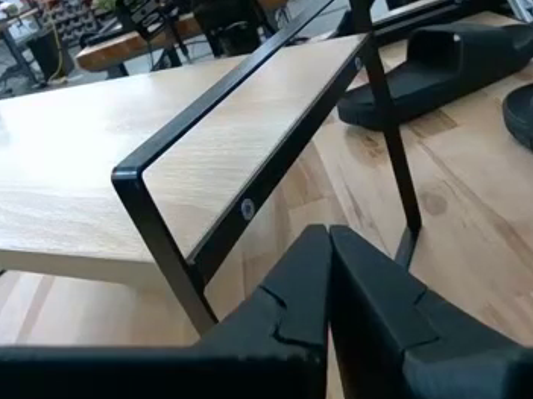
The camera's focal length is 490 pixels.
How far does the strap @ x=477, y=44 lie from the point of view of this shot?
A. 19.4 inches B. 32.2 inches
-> A
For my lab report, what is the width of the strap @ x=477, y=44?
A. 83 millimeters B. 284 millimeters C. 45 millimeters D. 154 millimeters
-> C
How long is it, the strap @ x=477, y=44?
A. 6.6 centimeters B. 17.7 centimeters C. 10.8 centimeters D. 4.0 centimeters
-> C
